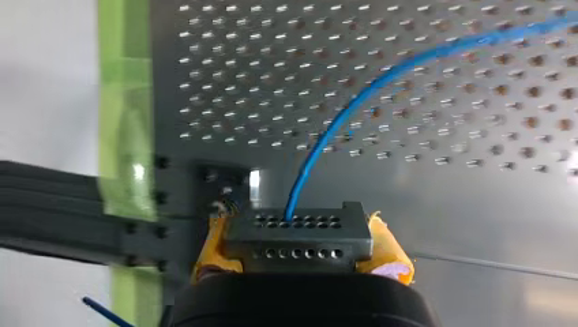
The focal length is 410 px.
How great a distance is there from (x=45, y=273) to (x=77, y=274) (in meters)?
0.04

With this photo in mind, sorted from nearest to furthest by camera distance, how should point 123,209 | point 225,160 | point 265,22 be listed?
point 265,22, point 225,160, point 123,209

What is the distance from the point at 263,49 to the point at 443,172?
0.16 metres

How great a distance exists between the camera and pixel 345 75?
0.972ft

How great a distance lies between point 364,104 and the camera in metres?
0.30

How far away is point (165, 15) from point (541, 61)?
0.899ft

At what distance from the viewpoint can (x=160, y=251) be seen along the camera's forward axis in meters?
0.35

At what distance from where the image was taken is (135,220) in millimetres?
358

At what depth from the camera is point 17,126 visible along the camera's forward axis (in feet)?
1.25

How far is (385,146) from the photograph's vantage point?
0.29 meters

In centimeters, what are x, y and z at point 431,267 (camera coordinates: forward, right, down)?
(29.7, 10.1, 6.7)

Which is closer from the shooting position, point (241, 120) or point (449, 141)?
point (449, 141)

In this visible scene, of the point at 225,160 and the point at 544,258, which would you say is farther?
the point at 225,160

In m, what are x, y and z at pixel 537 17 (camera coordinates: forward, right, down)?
(0.260, 0.156, -0.100)

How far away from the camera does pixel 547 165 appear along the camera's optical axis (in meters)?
0.27

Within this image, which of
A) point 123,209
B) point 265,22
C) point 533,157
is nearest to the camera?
point 533,157

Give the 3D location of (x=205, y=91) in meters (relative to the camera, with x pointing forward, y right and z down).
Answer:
(0.326, -0.068, -0.066)

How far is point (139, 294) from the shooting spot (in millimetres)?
367

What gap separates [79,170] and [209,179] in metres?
0.12

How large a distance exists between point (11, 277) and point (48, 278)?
1.87 inches

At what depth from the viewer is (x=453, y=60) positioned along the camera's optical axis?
0.908ft

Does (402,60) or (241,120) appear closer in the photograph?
(402,60)

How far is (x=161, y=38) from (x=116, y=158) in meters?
0.11
